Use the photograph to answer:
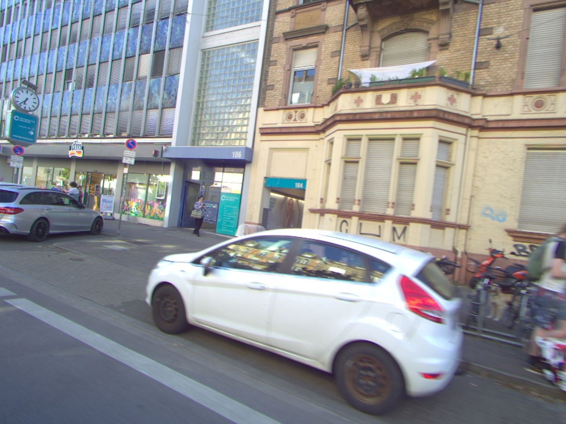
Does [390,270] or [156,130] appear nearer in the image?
[390,270]

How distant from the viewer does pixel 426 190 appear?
997 cm

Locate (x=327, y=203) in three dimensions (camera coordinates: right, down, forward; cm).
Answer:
(149, -27, 1165)

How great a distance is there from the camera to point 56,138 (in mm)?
22986

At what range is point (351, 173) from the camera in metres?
11.4

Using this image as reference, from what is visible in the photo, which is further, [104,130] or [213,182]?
[104,130]

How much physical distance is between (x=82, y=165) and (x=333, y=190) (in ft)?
60.0

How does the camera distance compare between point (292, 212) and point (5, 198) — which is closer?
point (5, 198)

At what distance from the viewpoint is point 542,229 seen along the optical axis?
962 centimetres

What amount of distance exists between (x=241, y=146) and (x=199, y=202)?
317cm

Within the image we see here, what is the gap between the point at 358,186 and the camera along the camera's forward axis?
434 inches

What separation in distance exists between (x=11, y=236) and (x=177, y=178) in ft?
26.0

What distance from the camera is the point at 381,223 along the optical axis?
10.6 metres

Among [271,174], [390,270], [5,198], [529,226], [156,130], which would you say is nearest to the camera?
[390,270]

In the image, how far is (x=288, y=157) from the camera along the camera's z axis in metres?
13.8

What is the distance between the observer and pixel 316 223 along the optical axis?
1253 cm

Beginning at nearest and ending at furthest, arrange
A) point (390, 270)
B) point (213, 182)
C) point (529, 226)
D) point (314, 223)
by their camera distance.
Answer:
point (390, 270) < point (529, 226) < point (314, 223) < point (213, 182)

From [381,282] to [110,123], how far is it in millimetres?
20957

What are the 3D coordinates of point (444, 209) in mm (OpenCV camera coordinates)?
(4780, -63, 10316)

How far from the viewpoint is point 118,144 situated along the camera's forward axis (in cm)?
1958

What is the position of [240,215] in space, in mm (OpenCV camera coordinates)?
(-1914, 145, 15590)

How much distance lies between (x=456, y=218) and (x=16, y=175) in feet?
107

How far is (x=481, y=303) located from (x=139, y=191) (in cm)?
1853
